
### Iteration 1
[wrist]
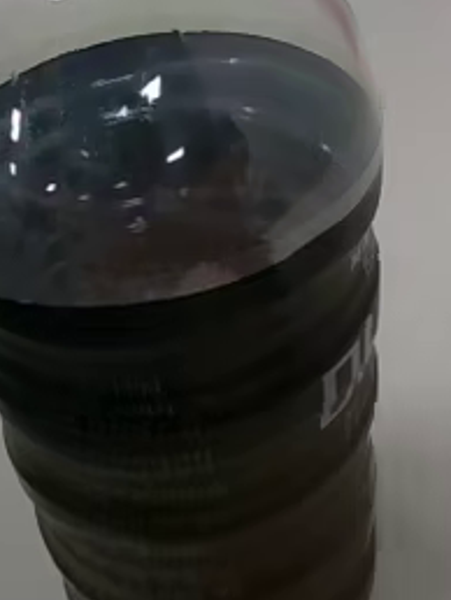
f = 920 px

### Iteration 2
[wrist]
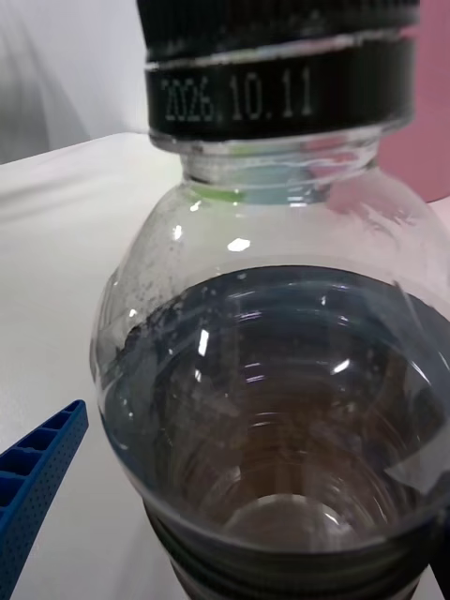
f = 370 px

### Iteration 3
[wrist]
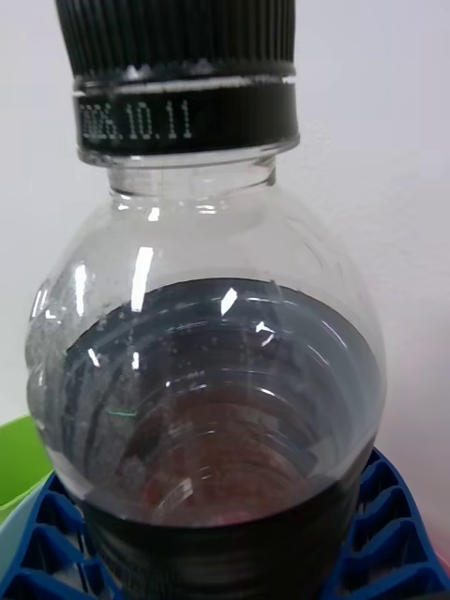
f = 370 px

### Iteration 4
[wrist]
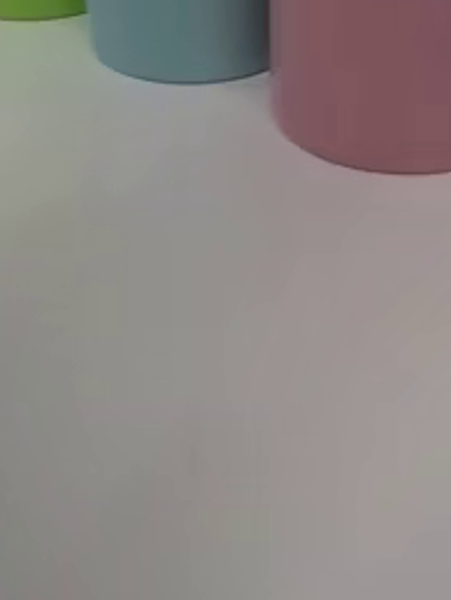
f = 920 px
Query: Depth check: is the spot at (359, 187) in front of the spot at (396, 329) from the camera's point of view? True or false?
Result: False.
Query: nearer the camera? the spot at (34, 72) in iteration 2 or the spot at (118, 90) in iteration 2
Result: The spot at (118, 90) in iteration 2.
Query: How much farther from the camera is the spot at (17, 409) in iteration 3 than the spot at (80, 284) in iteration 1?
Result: 0.366 metres.
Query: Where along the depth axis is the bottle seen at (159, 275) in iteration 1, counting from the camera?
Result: 0.109 metres.
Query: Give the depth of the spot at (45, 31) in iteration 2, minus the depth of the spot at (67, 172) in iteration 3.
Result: 0.801 metres.
